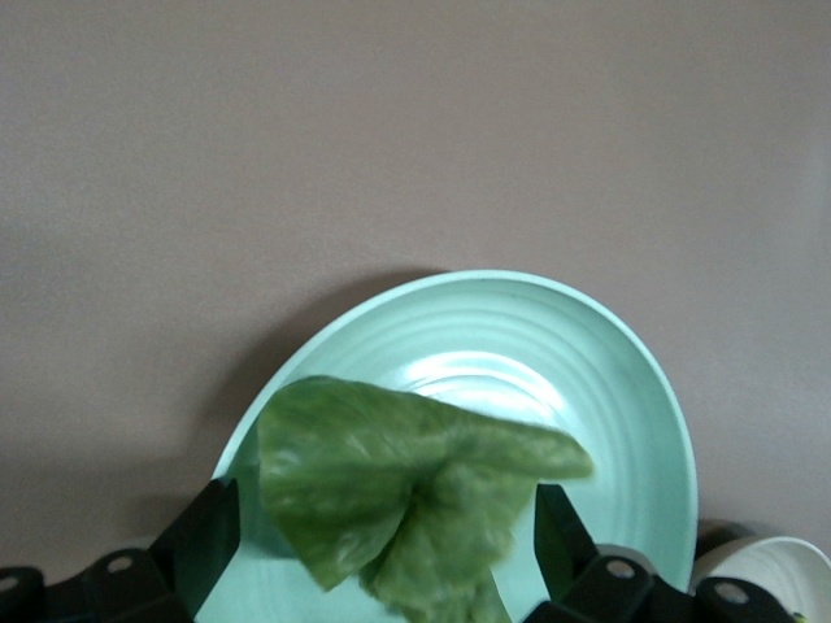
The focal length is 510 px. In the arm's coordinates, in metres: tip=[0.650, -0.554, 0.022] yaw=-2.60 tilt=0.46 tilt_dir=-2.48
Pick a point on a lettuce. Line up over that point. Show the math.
Lettuce: pixel (404, 487)
Spot straight below the gripper: (387, 507)
Error right in the picture: about 0.004 m
Error up in the picture: about 0.008 m
Picture right, in the arm's axes = (cos(yaw), sin(yaw)) = (cos(-2.60), sin(-2.60)) = (-0.857, -0.516)
Picture up, in the arm's axes = (-sin(yaw), cos(yaw)) = (0.516, -0.857)
Move = error right * picture right + error up * picture up = 0.004 * (-0.857, -0.516) + 0.008 * (0.516, -0.857) = (0.001, -0.009) m
Target = tip + move = (0.650, -0.554) + (0.001, -0.009) = (0.651, -0.563) m
Distance to move = sqrt(0.001^2 + (-0.009)^2) = 0.009 m
Lined up to begin with (within 0.02 m)? 0.009 < 0.02, so yes
